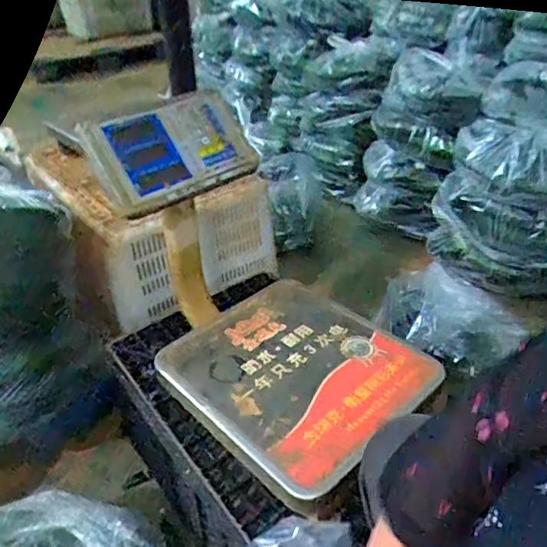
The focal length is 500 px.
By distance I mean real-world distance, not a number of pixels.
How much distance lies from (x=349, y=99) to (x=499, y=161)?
1.895ft

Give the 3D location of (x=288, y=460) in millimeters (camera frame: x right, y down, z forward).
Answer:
(18, 223, 602)

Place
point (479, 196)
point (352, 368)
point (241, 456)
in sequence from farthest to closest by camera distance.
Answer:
1. point (479, 196)
2. point (352, 368)
3. point (241, 456)

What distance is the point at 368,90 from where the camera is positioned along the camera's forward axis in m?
1.560

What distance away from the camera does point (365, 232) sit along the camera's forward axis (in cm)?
164.5

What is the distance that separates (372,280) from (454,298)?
0.562 m

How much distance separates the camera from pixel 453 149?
133.9cm

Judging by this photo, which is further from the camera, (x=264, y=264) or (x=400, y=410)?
(x=264, y=264)

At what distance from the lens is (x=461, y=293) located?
1.152m

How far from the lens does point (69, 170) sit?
3.903 feet

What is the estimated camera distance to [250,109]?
2.070 metres

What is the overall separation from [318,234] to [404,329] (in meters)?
0.543

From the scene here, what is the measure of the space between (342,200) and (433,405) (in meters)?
1.101

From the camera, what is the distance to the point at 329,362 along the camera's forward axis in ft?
2.424

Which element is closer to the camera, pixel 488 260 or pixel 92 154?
pixel 92 154

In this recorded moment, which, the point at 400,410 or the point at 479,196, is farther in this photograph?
the point at 479,196

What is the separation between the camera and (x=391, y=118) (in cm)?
150.9

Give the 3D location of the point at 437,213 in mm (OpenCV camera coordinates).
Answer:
(468, -172, 1442)

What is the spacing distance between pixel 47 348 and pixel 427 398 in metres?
0.596

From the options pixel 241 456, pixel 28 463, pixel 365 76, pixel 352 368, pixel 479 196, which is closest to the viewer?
pixel 241 456

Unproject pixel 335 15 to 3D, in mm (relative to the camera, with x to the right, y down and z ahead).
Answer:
(195, -803, 1571)

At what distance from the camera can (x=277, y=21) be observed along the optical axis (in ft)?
5.957

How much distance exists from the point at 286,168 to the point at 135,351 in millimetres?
962
